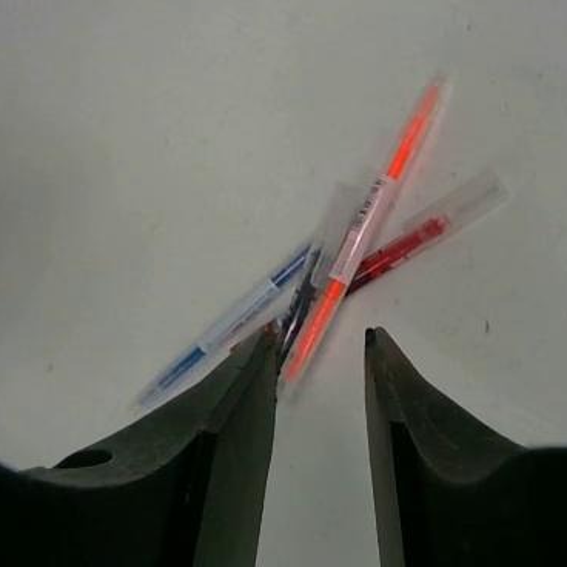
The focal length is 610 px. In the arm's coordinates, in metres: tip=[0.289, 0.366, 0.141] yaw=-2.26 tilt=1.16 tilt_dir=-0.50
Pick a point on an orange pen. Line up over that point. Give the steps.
Orange pen: pixel (367, 221)
Going straight down, the gripper lands at: (438, 369)
Error right in the picture ≈ -0.021 m
Error up in the picture ≈ 0.060 m
Picture right, in the arm's axes = (cos(yaw), sin(yaw)) = (cos(-2.26), sin(-2.26)) = (-0.636, -0.772)
Picture up, in the arm's axes = (-sin(yaw), cos(yaw)) = (0.772, -0.636)
Move = error right · picture right + error up · picture up = -0.021 · (-0.636, -0.772) + 0.060 · (0.772, -0.636) = (0.060, -0.022) m
New position = tip + move = (0.289, 0.366) + (0.060, -0.022) = (0.349, 0.344) m
Distance to move = √(0.060² + (-0.022)²) = 0.064 m
Lined up before the move (within 0.02 m)? 0.064 ≥ 0.02, so no
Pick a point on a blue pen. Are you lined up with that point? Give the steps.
Blue pen: pixel (265, 293)
Going straight down, the gripper lands at: (438, 369)
Error right in the picture ≈ -0.075 m
Error up in the picture ≈ 0.037 m
Picture right, in the arm's axes = (cos(yaw), sin(yaw)) = (cos(-2.26), sin(-2.26)) = (-0.636, -0.772)
Picture up, in the arm's axes = (-sin(yaw), cos(yaw)) = (0.772, -0.636)
Move = error right · picture right + error up · picture up = -0.075 · (-0.636, -0.772) + 0.037 · (0.772, -0.636) = (0.076, 0.034) m
New position = tip + move = (0.289, 0.366) + (0.076, 0.034) = (0.365, 0.400) m
Distance to move = √(0.076² + 0.034²) = 0.083 m
Lined up (within 0.02 m)? 0.083 ≥ 0.02, so no
